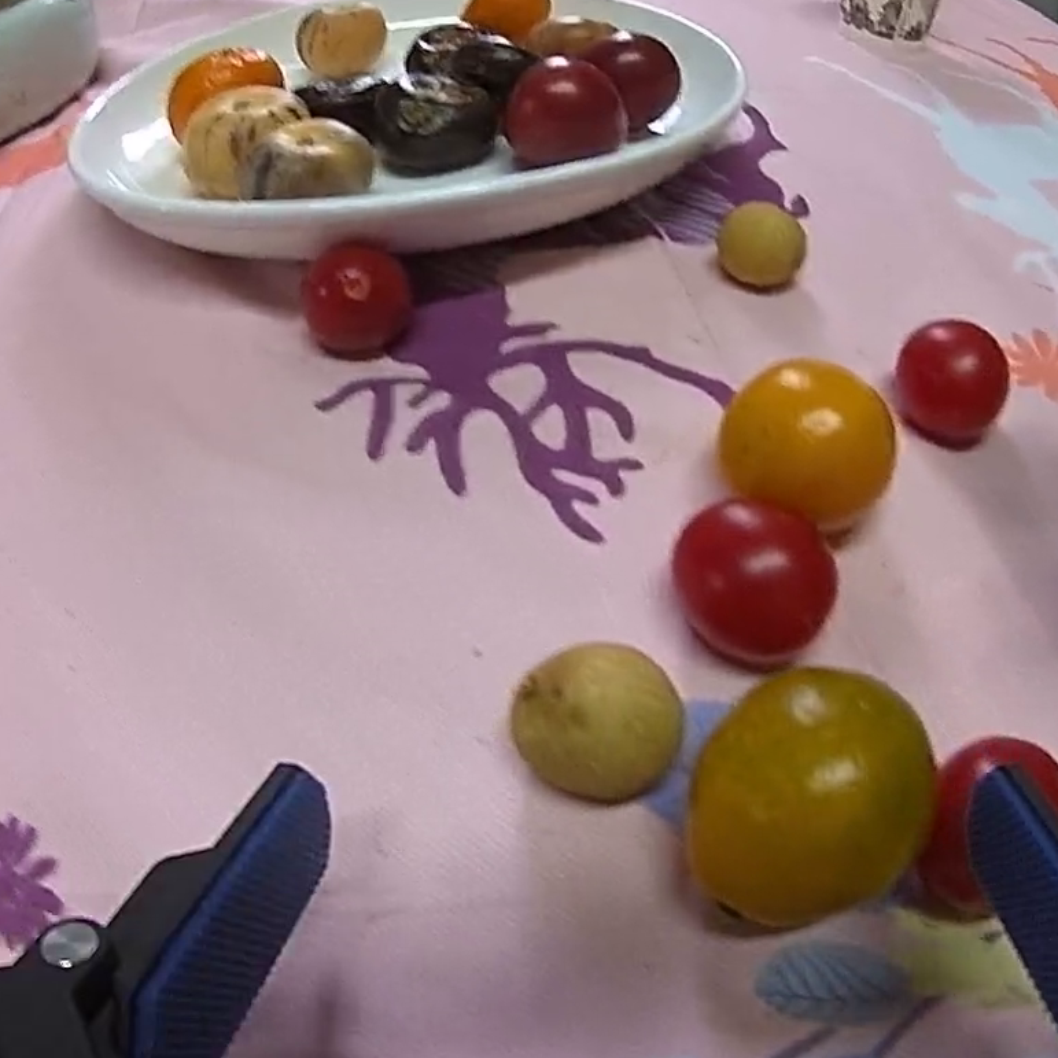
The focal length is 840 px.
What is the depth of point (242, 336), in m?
0.21
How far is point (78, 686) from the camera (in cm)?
14.0
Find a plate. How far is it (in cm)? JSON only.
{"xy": [124, 155], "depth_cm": 24.7}
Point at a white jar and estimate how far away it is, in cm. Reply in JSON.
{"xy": [2, 44], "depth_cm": 26.4}
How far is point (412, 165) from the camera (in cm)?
25.2
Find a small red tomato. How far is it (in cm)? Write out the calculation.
Pixel: (749, 564)
Edges: (682, 532), (822, 625)
Size in pixels = √((822 - 682)² + (625 - 532)²) = 168 px
True size ≈ 3.1 cm
Distance from the camera = focal length · true size / size in pixels = 840 · 3.1 / 168 = 15.5 cm
